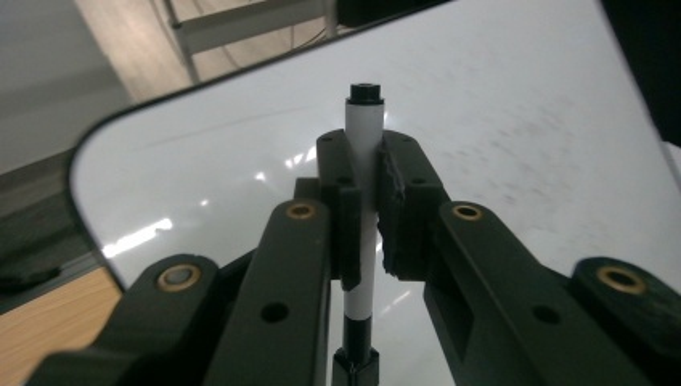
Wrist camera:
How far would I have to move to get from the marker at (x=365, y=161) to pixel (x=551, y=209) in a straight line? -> 193mm
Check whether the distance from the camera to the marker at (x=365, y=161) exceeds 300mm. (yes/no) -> no
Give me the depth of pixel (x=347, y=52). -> 194mm
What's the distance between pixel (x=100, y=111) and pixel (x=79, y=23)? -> 308mm
